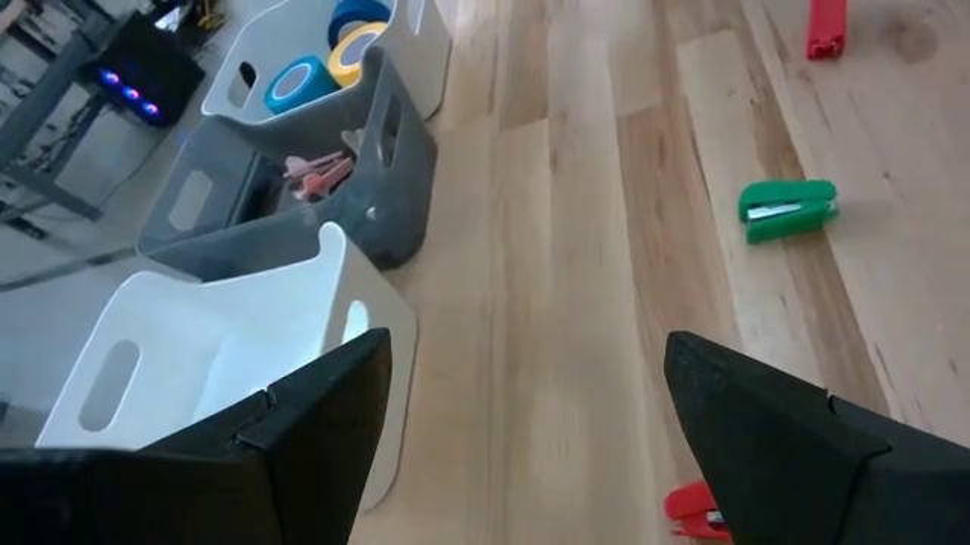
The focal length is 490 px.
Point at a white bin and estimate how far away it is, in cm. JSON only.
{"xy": [193, 342], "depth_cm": 35.6}
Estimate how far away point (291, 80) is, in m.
0.43
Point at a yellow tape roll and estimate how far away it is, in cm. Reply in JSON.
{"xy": [344, 59], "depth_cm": 40.3}
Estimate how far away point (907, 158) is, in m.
0.22
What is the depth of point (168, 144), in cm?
299.6
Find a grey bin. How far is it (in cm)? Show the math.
Pixel: (220, 247)
Edge pixels: (147, 257), (430, 137)
Size in the image = √((430 − 147)² + (257 − 137)²) = 307 px
Physical size ≈ 20.6 cm
Distance from the camera = focal length × physical size / size in the image = 490 × 20.6 / 307 = 32.9 cm
